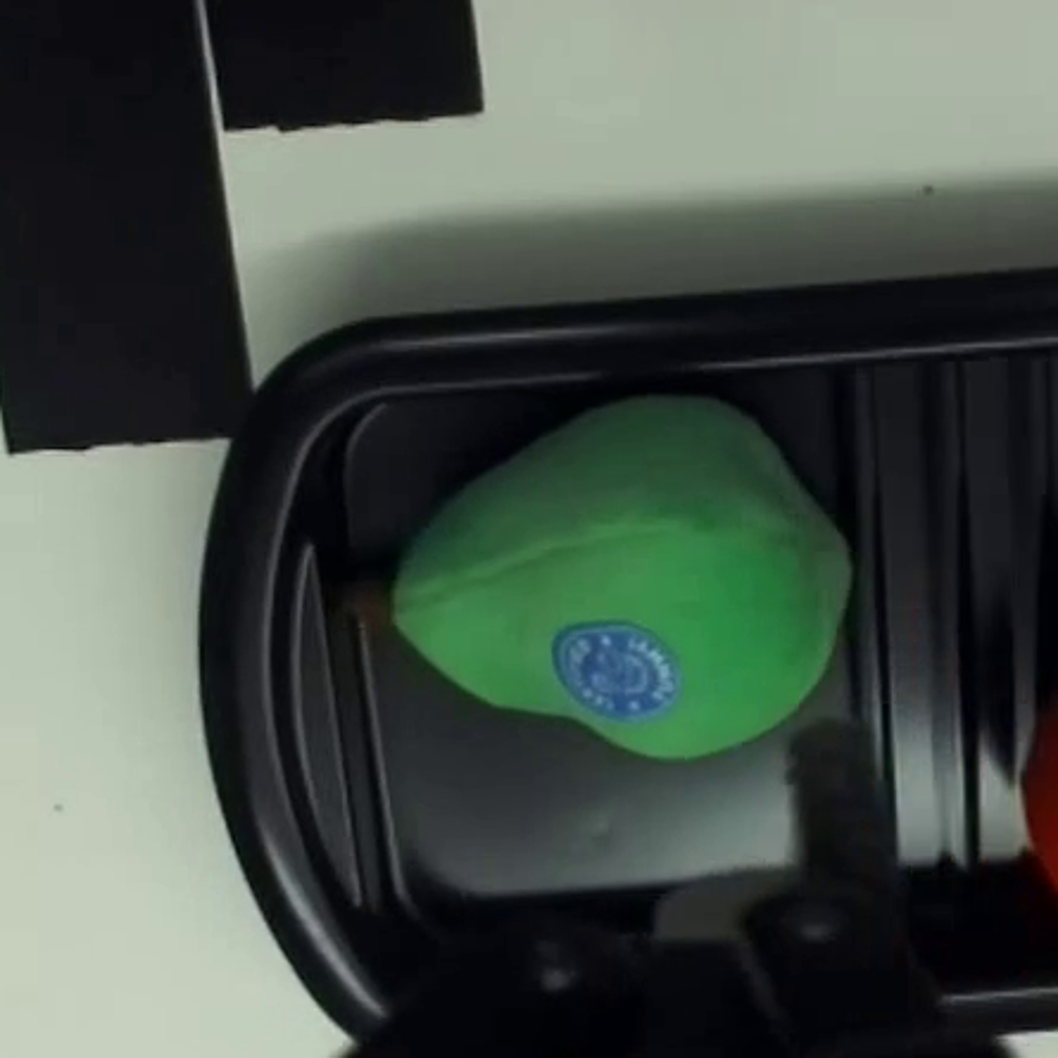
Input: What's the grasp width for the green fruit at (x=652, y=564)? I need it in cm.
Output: around 6.9 centimetres
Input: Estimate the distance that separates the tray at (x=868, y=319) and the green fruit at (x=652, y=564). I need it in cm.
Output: around 6.5 centimetres
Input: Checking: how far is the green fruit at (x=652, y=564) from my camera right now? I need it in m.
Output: around 0.289 metres
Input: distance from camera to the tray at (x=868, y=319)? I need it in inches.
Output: around 12.4 inches
